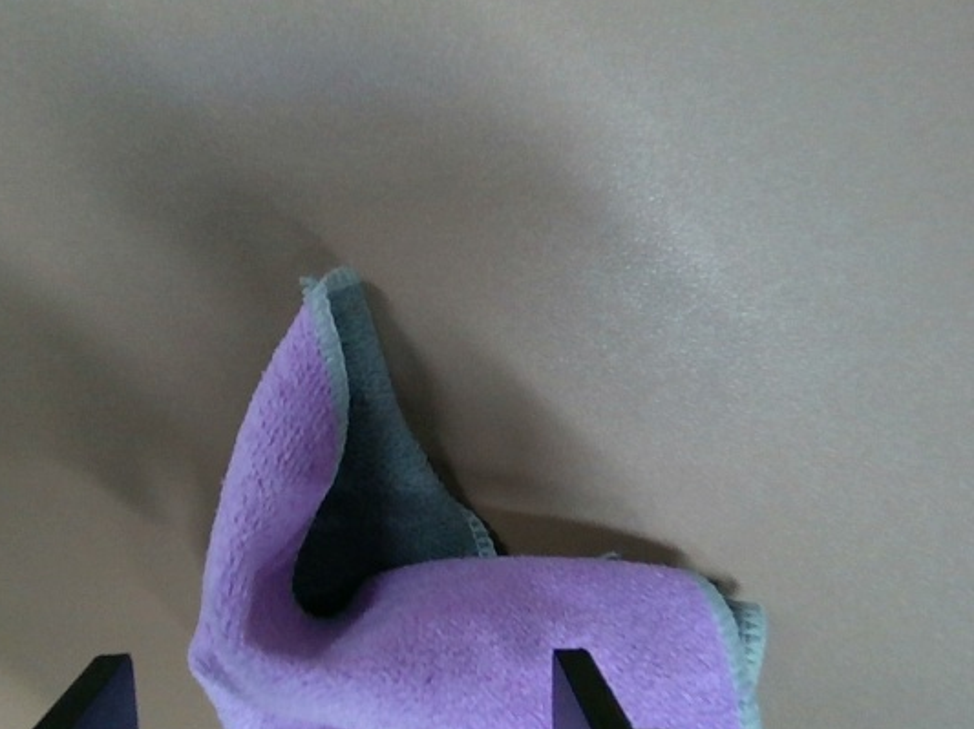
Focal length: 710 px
**Tell me the sideways offset of the towel at [382, 702] relative to the end effector. Give it in meters. Format: JSON Count right as positive.**
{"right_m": 0.008}

